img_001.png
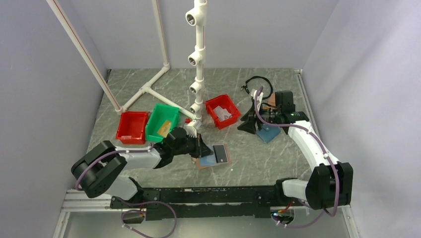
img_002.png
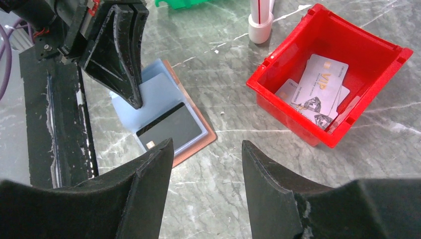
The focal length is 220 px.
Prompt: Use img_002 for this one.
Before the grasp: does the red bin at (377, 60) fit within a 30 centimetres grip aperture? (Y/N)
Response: Y

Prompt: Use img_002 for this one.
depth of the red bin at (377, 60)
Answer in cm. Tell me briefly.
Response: Somewhere near 29.0 centimetres.

